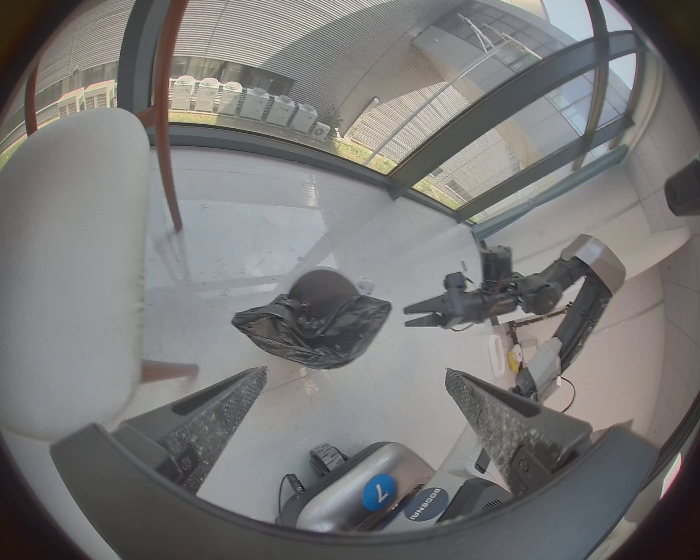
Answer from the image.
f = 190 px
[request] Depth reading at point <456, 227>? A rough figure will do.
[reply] Roughly 2320 mm.
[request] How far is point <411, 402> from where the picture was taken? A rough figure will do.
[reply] Roughly 792 mm.
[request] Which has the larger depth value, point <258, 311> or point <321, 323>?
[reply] Point <321, 323>.
